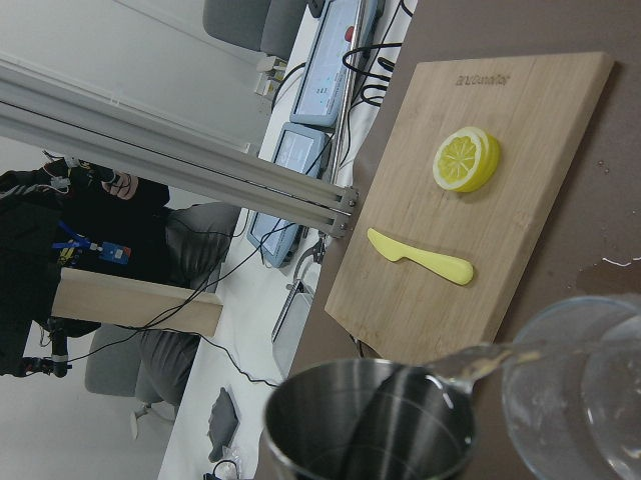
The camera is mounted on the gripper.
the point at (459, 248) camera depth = 43.4 centimetres
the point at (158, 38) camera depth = 221.4 centimetres
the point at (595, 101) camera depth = 36.4 centimetres
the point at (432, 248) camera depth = 46.4 centimetres
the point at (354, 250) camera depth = 58.0 centimetres
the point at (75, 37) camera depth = 206.9 centimetres
